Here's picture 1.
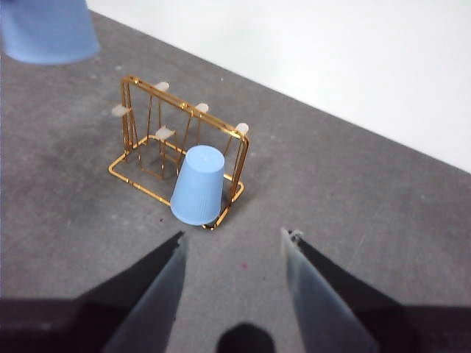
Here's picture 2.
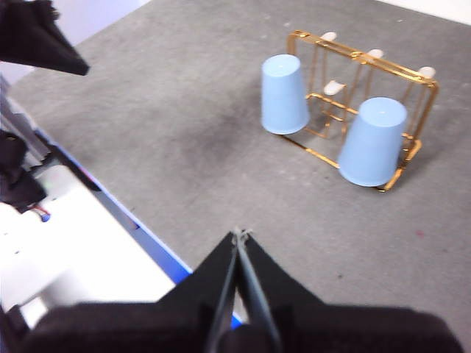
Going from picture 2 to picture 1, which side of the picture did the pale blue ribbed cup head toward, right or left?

Left

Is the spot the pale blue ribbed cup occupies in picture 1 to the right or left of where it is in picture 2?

Left

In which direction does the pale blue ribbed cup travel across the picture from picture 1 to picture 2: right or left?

Right

